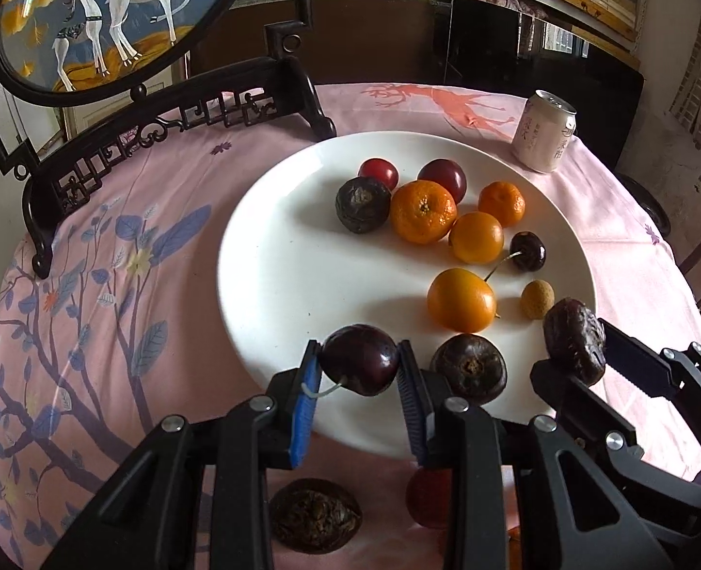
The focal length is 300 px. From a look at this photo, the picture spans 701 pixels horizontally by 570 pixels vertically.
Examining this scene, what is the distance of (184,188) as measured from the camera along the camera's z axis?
25.4 cm

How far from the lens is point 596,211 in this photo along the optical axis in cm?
24.1

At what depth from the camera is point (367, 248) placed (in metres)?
0.21

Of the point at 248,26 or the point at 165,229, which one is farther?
the point at 248,26

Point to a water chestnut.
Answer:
[316, 515]

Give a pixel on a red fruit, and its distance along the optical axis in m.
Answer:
(428, 497), 0.103 m

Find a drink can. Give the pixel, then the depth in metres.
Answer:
(543, 131), 0.242 metres

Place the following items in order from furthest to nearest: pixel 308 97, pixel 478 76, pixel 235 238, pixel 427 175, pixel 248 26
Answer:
1. pixel 478 76
2. pixel 248 26
3. pixel 308 97
4. pixel 427 175
5. pixel 235 238

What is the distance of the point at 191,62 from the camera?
0.69 metres

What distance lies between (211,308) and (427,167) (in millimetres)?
184

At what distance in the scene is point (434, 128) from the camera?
323 millimetres

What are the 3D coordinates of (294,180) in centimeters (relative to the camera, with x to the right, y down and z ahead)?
(-4.4, -8.2, 22.1)

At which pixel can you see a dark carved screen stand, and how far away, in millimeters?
[163,109], 231 millimeters

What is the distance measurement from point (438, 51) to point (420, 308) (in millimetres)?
959

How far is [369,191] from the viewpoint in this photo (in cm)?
20.2

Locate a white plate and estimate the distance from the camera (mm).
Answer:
(270,274), 188 mm

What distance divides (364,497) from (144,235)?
0.847 ft

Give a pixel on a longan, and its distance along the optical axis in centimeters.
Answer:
[536, 298], 16.3 centimeters

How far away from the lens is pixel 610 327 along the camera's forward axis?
0.321 feet

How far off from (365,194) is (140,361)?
19.5 cm

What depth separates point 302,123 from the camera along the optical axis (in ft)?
1.04

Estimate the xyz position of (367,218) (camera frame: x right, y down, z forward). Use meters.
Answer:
(0.012, -0.046, 0.201)

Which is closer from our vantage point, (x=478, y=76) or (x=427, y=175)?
(x=427, y=175)
